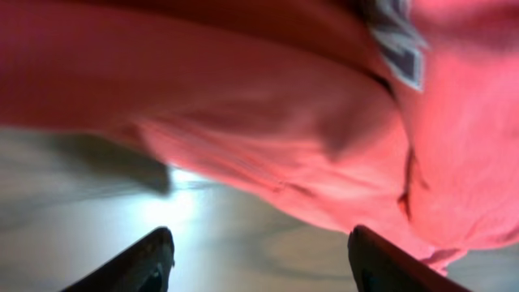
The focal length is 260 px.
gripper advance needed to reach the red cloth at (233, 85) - 0.9 in
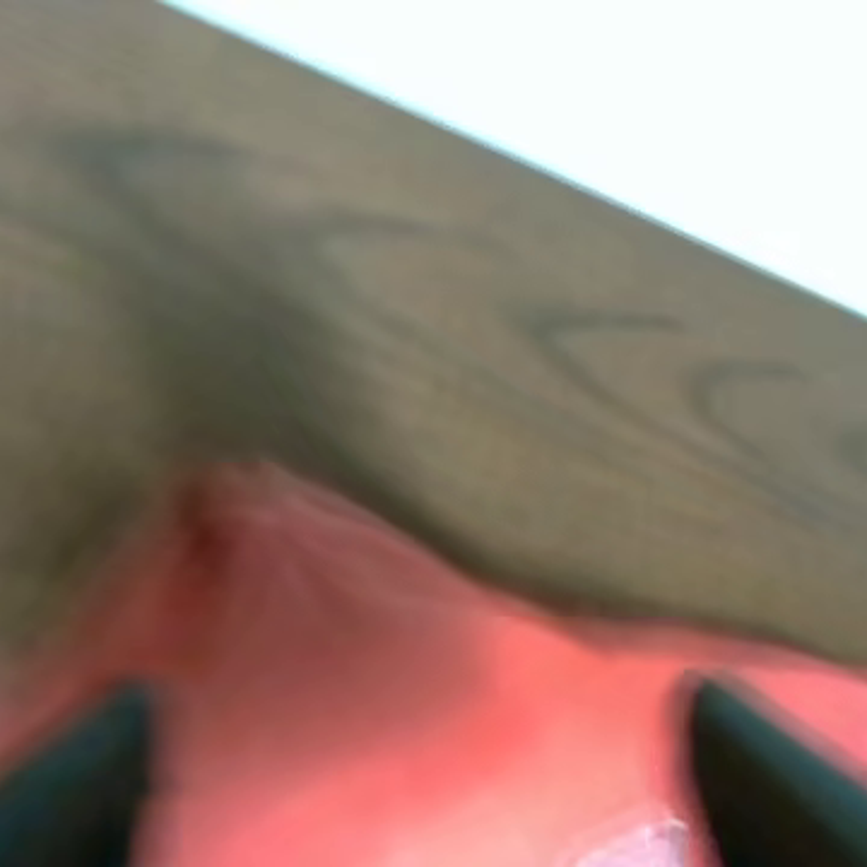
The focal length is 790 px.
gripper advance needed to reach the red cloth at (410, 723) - 4.2 in
